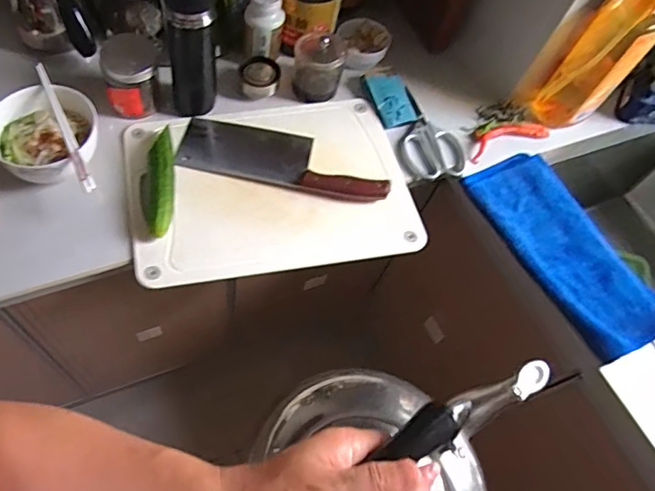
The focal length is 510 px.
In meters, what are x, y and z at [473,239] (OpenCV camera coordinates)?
(0.300, -0.013, 1.167)

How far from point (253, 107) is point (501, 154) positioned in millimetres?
392

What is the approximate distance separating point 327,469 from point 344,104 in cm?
65.2

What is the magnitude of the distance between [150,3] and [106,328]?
56.6 centimetres

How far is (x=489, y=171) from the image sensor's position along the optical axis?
82.9 centimetres

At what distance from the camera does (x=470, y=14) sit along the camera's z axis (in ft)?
2.957

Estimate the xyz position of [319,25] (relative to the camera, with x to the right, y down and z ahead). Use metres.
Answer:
(-0.019, -0.356, 0.835)

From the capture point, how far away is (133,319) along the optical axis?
2.942 feet

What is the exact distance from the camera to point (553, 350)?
43.86 inches

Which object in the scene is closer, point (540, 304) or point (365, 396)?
point (365, 396)

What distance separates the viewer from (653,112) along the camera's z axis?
91.6 centimetres

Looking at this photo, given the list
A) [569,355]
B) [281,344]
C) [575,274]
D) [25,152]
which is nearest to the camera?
[25,152]

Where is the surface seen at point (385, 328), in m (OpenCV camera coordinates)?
(0.128, 0.198, 1.253)

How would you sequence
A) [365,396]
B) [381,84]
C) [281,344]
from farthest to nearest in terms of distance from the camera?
[281,344] → [381,84] → [365,396]

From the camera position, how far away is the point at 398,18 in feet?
3.135

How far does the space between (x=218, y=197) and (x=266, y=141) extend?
0.427ft

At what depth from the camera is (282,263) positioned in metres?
0.673

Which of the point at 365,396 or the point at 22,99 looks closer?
the point at 365,396

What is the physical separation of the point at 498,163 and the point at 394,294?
485 millimetres

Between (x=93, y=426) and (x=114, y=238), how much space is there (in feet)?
1.205

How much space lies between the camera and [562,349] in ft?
3.623

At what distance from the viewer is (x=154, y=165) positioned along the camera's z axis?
68.6 centimetres
